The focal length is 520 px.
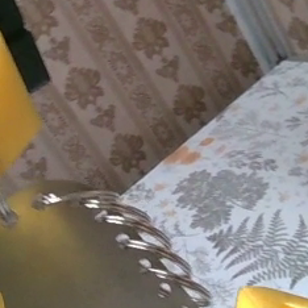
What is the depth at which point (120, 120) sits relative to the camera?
0.860 meters

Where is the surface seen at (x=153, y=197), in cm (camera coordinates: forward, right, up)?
(74.7, -0.2, -6.0)

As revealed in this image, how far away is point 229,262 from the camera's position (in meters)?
0.558

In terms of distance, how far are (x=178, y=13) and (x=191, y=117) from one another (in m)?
0.183

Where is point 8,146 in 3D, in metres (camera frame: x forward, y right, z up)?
(0.129, -0.037, 0.002)

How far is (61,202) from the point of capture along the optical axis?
13.6cm

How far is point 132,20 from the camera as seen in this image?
83.4 centimetres

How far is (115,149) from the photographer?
867mm

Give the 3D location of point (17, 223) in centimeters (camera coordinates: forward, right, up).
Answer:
(13.2, -3.5, -1.8)

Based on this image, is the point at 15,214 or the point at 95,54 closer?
the point at 15,214

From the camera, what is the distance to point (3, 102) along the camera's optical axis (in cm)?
12.7

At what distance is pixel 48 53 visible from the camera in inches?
30.86

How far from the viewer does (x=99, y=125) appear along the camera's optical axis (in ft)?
2.775

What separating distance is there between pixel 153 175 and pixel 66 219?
26.05 inches

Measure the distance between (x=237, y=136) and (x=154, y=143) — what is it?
182mm

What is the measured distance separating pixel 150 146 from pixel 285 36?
309 mm

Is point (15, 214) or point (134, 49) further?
point (134, 49)

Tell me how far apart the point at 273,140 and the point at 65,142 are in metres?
0.326

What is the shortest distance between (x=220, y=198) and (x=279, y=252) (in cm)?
14.1

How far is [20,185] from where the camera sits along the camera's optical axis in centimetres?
80.8
